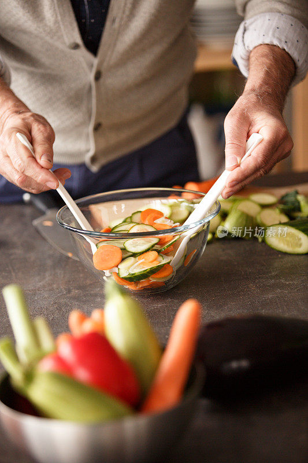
What's your best estimate of how long the cucumber slice in bowl near 140,268 is? Measure in cm. Approximately 7.2 centimetres
Could you check which is nearer to the camera, the red bell pepper near 95,366 or the cucumber slice in bowl near 140,268? The red bell pepper
Work out how far the cucumber slice in bowl near 140,268 is from the red bell pepper near 95,366. Measure in cm. Approximately 31.0 centimetres
Tell me how far into the scene the white serving spoon near 210,201 sits, measured from the camera. Measure in cm. Approximately 104.4 centimetres
